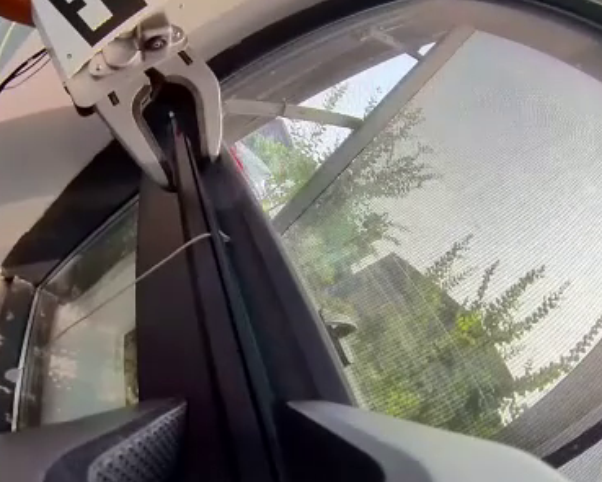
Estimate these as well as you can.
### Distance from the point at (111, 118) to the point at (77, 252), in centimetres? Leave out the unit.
52.0

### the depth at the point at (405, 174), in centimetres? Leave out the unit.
51.9

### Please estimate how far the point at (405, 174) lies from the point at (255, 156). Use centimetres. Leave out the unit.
31.8

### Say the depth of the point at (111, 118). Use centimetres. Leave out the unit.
15.2

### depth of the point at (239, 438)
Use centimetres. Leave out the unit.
8.4

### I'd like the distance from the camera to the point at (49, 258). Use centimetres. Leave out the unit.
42.4

